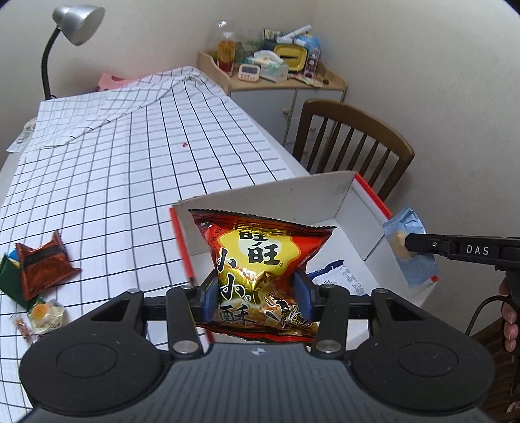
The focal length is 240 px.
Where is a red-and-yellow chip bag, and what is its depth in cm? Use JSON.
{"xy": [257, 253], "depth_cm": 14.0}
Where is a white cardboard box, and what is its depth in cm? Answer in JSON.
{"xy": [338, 198], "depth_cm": 39.2}
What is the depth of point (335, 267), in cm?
34.5
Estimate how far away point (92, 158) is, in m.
0.466
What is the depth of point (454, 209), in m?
0.716
